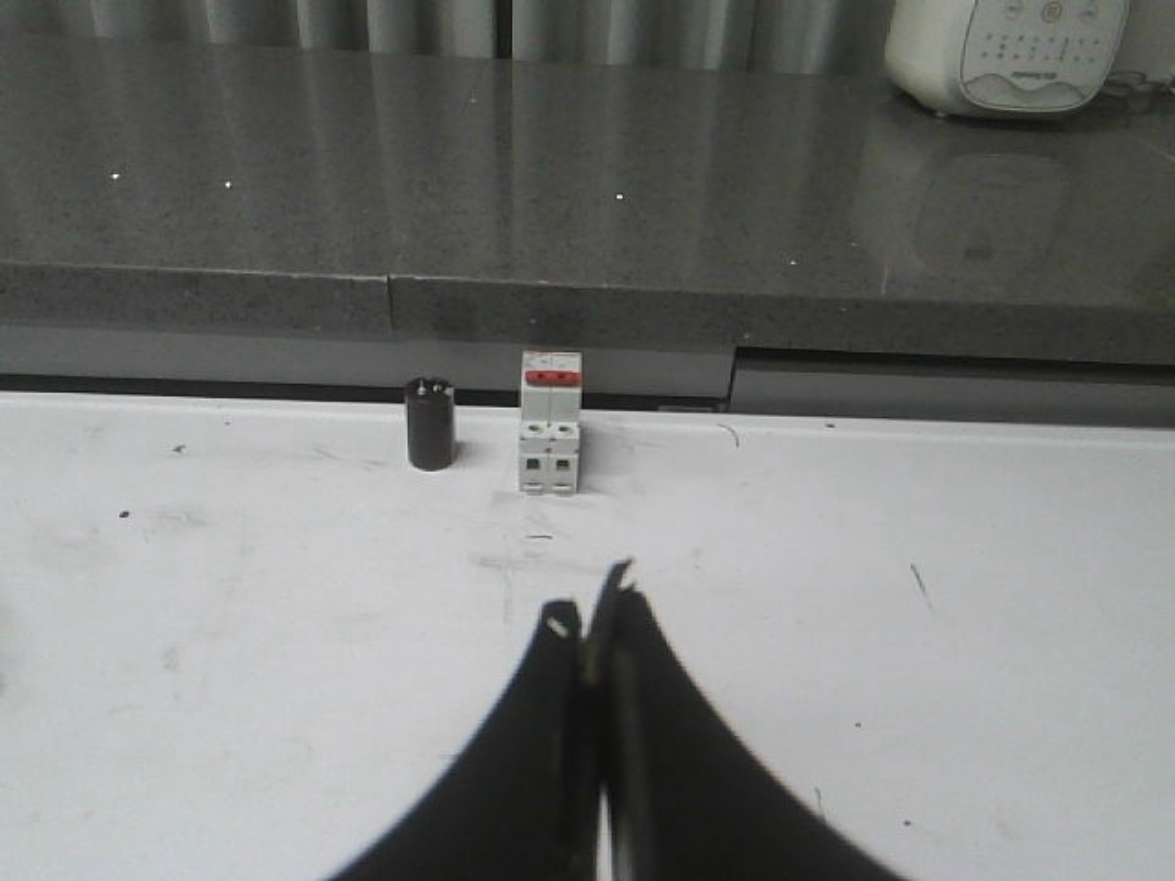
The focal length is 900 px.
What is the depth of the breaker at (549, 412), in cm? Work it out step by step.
Physical size ≈ 8.2 cm
Opposite edges: (548, 491), (551, 353)
Apparent size = √((551 − 548)² + (491 − 353)²) = 138 px
Distance from the camera = focal length × physical size ÷ apparent size = 900 × 8.2 ÷ 138 = 53.5 cm
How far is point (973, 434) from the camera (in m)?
0.616
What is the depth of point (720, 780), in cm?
7.3
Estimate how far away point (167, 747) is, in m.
0.386
